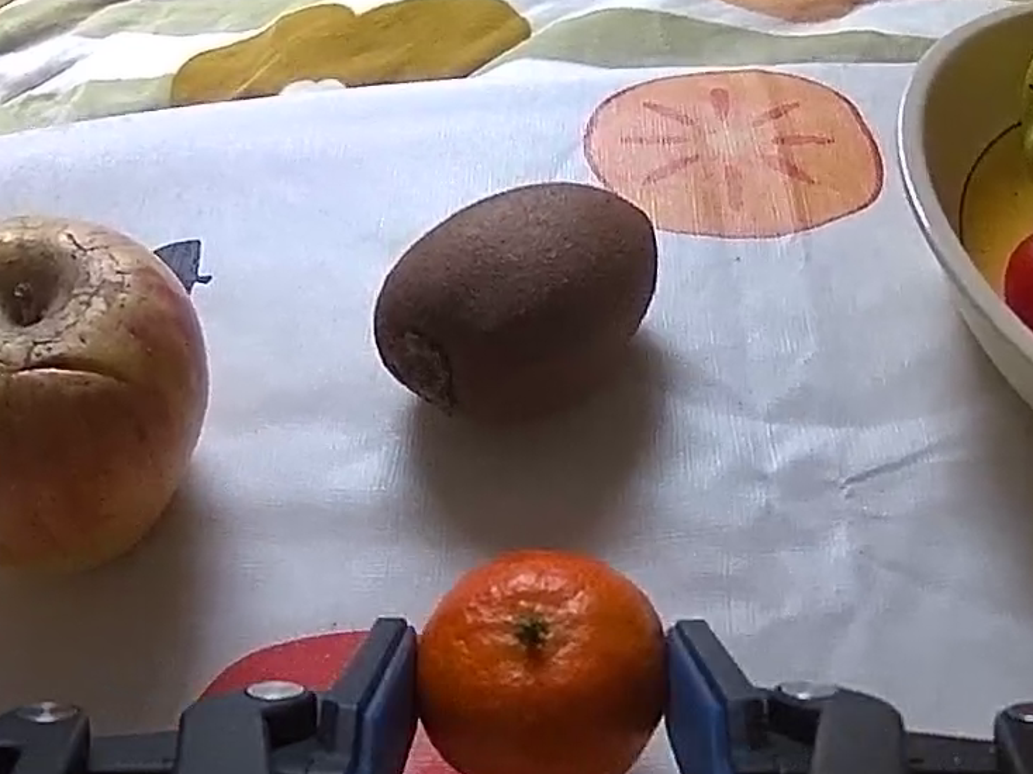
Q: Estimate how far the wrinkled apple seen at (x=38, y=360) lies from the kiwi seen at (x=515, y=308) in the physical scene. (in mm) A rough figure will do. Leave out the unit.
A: 93
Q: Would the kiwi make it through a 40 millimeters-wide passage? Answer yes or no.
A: no
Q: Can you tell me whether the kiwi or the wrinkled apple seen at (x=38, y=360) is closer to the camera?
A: wrinkled apple
